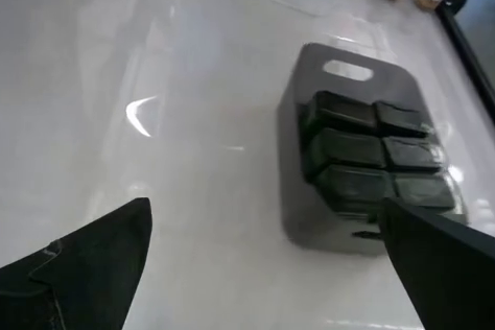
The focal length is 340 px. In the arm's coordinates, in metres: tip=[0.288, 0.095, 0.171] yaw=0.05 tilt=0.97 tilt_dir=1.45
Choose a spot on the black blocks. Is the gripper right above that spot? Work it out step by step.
Black blocks: pixel (374, 149)
Spot straight below the gripper: (196, 313)
Error right in the picture ≈ 0.129 m
Error up in the picture ≈ 0.119 m
Picture right, in the arm's axes = (cos(yaw), sin(yaw)) = (cos(0.05), sin(0.05)) = (0.999, 0.050)
Picture up, in the arm's axes = (-sin(yaw), cos(yaw)) = (-0.050, 0.999)
Move = error right · picture right + error up · picture up = 0.129 · (0.999, 0.050) + 0.119 · (-0.050, 0.999) = (0.123, 0.125) m
Goal = tip + move = (0.288, 0.095) + (0.123, 0.125) = (0.411, 0.220) m
Length of the move = √(0.123² + 0.125²) = 0.175 m
Lined up (within 0.02 m)? 0.175 ≥ 0.02, so no
